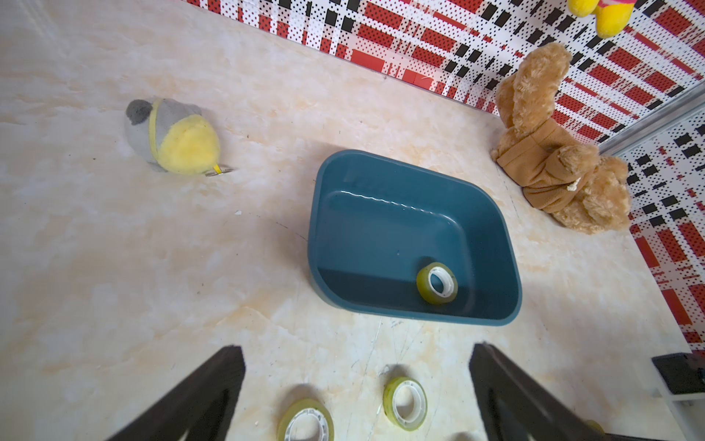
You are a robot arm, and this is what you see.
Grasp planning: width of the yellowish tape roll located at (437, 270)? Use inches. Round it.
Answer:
~2in
